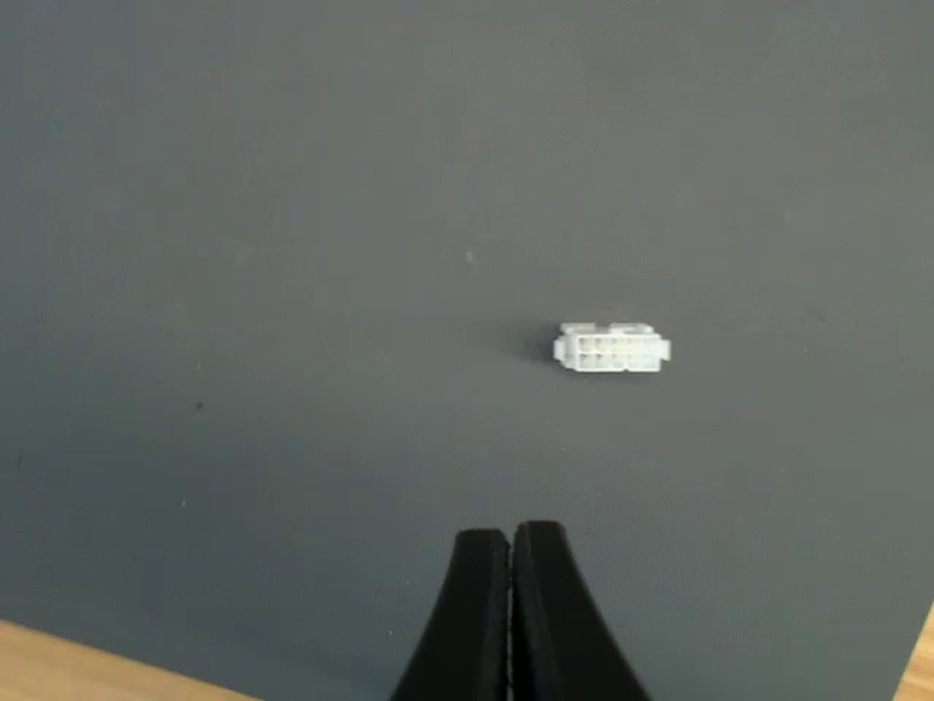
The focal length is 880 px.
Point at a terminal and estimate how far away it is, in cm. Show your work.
Pixel: (612, 351)
Opposite edges: (553, 348), (670, 348)
Span in the image = 670 - 553 = 117 px
True span ~ 3.2 cm
Distance from the camera = focal length * true span / span in the image = 880 * 3.2 / 117 = 24.1 cm
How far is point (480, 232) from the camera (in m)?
0.254
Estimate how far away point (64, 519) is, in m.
0.261
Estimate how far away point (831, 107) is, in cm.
25.2
